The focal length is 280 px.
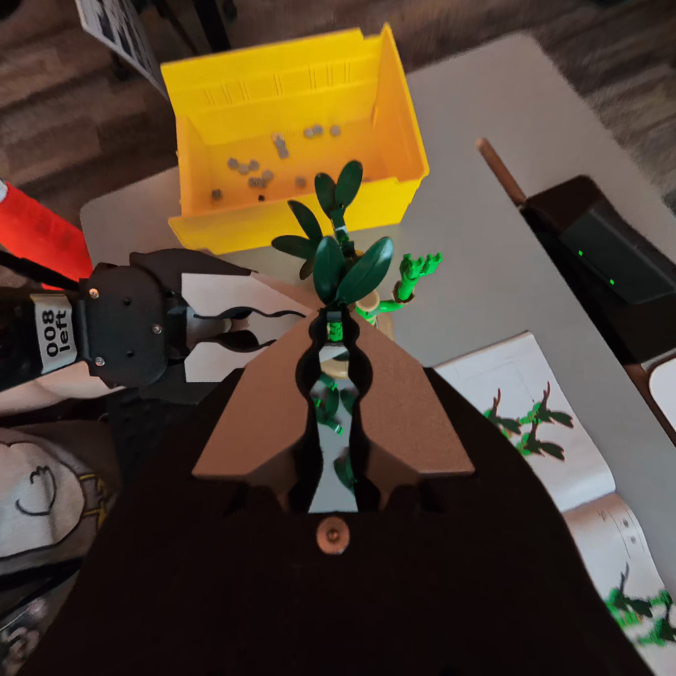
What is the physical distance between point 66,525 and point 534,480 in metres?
0.407

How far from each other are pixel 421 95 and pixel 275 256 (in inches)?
13.51

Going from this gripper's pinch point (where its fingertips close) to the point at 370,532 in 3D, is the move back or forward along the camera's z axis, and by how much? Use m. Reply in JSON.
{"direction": "back", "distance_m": 0.103}

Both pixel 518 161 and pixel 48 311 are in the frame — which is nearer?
pixel 48 311

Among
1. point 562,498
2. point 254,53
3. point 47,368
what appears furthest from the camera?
point 254,53

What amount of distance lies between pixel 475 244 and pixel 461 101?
0.239 m

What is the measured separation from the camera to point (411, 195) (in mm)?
334

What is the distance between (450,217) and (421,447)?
403 mm

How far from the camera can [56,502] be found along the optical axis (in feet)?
0.921

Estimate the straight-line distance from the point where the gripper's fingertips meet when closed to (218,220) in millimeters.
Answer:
235

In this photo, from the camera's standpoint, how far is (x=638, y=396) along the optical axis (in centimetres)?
33.7

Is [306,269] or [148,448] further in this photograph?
[148,448]

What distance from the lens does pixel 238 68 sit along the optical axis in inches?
13.83

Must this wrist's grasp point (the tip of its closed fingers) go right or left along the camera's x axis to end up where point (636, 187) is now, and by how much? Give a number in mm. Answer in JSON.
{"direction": "right", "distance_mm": 414}

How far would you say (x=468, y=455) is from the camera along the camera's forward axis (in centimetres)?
6.8

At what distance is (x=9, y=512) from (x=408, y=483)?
374 mm

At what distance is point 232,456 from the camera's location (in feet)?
0.222

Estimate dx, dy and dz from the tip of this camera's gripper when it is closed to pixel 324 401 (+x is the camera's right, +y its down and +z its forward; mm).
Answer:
(-16, 92, 198)

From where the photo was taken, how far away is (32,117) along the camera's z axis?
1367mm

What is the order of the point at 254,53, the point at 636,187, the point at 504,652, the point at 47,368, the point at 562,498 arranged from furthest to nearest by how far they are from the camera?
the point at 636,187 → the point at 254,53 → the point at 562,498 → the point at 47,368 → the point at 504,652

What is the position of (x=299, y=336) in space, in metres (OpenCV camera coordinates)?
(-0.015, -0.001, 0.113)

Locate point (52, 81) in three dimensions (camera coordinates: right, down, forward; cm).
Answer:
(-141.8, -127.3, 140.8)

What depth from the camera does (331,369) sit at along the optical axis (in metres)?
0.309

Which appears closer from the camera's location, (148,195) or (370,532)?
(370,532)

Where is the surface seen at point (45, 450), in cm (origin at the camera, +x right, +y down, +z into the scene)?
(-31.3, 12.1, 30.3)

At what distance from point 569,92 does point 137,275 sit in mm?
633

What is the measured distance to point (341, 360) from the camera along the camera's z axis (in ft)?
1.016
